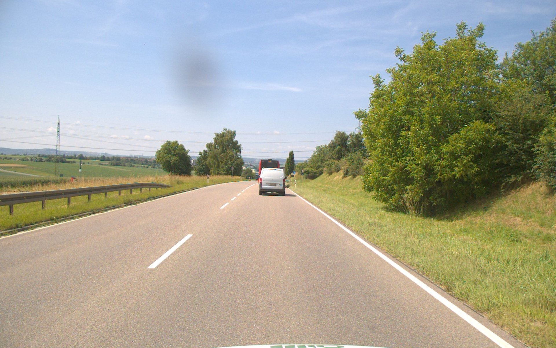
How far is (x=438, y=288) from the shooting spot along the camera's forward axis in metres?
6.42

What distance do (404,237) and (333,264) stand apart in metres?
2.93

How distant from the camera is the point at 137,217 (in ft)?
50.6

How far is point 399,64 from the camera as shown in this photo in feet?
61.8

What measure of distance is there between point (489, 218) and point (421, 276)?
32.5 ft

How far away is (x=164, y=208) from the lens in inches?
757

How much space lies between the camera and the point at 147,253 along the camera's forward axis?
8630 millimetres

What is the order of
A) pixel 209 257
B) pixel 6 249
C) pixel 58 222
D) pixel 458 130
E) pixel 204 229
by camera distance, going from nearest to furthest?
1. pixel 209 257
2. pixel 6 249
3. pixel 204 229
4. pixel 58 222
5. pixel 458 130

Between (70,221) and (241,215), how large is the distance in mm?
5552

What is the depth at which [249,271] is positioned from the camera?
723cm

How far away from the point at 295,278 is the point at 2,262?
16.1 feet

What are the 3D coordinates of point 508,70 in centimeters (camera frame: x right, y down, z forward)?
(1008, -426, 2085)

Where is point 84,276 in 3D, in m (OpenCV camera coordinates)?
(-2.91, 1.47, 6.86)

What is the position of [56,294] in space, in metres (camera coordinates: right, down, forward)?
(-2.80, 1.45, 5.79)

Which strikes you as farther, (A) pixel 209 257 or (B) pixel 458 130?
(B) pixel 458 130

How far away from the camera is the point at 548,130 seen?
1580 centimetres

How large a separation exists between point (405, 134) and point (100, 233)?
1222 centimetres

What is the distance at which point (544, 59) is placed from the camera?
19.9 metres

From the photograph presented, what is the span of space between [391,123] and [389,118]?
0.77 feet

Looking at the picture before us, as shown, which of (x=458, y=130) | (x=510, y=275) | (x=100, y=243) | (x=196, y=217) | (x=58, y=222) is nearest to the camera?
(x=510, y=275)

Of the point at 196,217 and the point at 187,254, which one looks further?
the point at 196,217

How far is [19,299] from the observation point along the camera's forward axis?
18.5 ft

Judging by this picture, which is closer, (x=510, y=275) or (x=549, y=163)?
(x=510, y=275)
